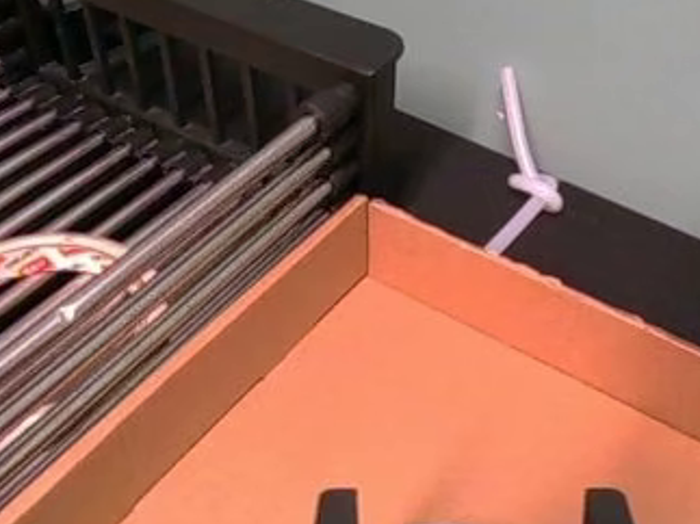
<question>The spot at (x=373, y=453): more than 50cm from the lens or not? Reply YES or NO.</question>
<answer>NO</answer>
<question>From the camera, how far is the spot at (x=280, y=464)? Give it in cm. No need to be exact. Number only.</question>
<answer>29</answer>
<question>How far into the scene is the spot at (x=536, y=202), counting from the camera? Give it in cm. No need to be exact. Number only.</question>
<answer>37</answer>
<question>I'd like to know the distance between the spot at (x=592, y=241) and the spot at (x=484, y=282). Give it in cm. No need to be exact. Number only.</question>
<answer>8</answer>
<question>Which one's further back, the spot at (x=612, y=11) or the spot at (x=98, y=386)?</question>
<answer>spot at (x=612, y=11)</answer>
